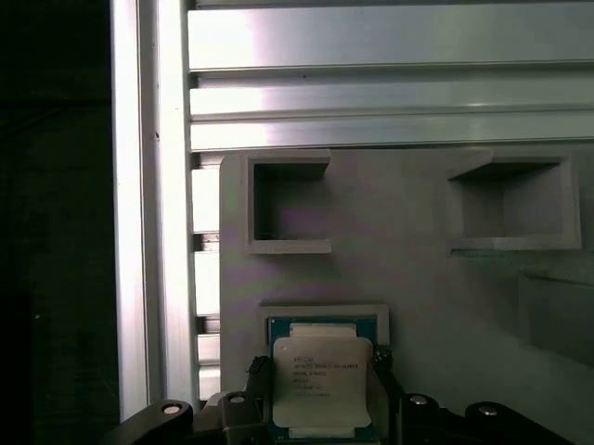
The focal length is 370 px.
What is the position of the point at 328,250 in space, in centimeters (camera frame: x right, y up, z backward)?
(1.2, -0.8, -13.3)

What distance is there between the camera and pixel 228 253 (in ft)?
0.566

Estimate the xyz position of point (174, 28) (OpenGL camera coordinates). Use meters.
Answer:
(-0.060, 0.099, -0.181)

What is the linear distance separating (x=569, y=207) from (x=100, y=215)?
3.517 ft

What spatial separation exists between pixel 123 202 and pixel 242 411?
4.74 inches

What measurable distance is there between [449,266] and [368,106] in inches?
3.44

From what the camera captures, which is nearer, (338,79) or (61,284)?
(338,79)

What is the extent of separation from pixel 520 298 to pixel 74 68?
1.204 metres

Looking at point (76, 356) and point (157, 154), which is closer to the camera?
point (157, 154)

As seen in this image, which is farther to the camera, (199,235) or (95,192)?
(95,192)

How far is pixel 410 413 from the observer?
0.333 feet

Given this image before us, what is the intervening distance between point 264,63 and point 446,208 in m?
0.113

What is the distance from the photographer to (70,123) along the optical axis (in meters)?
1.006

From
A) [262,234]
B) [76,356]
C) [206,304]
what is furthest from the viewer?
[76,356]

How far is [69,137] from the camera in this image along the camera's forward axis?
100.5cm

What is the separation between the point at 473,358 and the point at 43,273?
112.8cm

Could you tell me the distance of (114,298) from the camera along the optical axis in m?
0.989

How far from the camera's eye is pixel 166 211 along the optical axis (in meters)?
0.179

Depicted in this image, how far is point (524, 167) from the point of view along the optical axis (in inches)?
5.76

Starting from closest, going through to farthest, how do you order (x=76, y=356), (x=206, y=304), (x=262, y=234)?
(x=262, y=234), (x=206, y=304), (x=76, y=356)

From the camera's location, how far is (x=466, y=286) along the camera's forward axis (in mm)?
173

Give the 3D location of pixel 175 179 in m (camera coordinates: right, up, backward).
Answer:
(-0.058, 0.023, -0.179)

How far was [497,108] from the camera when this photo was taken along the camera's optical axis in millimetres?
184
